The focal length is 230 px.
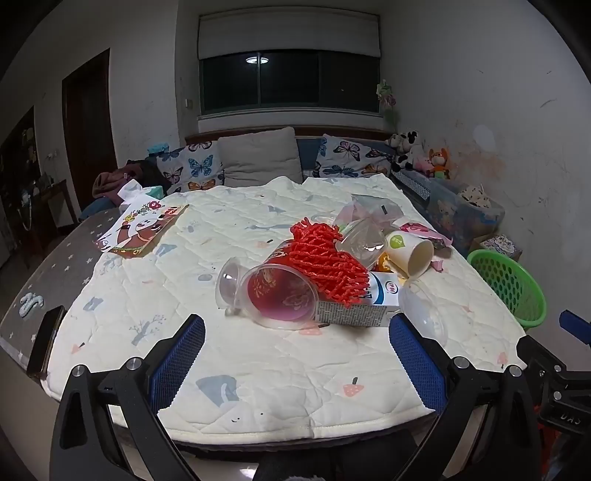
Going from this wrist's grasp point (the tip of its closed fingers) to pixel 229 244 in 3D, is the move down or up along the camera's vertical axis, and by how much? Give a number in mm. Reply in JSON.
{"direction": "up", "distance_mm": 50}

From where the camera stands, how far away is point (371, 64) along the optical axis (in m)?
1.86

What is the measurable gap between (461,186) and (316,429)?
149.5 centimetres

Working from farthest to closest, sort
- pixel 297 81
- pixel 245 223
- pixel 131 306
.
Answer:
1. pixel 297 81
2. pixel 245 223
3. pixel 131 306

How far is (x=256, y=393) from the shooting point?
197 mm

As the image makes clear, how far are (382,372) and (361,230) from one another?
0.16 m

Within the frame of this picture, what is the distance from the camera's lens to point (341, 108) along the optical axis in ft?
7.00

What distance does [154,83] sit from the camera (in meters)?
1.31

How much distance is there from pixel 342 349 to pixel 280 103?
2.62 meters

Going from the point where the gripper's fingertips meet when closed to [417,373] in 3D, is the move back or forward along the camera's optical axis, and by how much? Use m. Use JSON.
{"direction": "back", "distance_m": 0.058}

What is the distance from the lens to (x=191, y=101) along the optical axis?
179.3cm

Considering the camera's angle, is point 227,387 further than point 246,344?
No

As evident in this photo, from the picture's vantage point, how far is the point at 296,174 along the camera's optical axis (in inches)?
65.18

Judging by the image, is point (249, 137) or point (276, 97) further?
point (276, 97)

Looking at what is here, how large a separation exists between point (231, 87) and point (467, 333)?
2.81m

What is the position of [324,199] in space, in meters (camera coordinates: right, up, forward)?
(0.082, 0.145, 0.612)

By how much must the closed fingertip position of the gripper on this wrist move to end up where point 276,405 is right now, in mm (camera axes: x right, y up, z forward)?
(-17, -115, 56)

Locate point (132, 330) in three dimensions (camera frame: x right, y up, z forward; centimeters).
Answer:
(-22.9, -11.1, 24.9)

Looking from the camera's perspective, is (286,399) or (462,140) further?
(462,140)

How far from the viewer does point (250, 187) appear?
2.294 ft

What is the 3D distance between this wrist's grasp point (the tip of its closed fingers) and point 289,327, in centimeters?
15.1

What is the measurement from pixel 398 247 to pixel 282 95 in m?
2.50

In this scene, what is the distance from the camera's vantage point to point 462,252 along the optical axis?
918mm

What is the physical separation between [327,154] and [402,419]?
1.72 m

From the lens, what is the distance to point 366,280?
8.74 inches

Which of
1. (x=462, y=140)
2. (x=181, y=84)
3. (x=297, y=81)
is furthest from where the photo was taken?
(x=297, y=81)

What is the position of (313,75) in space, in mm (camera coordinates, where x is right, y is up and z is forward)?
(210, 1970, 1981)
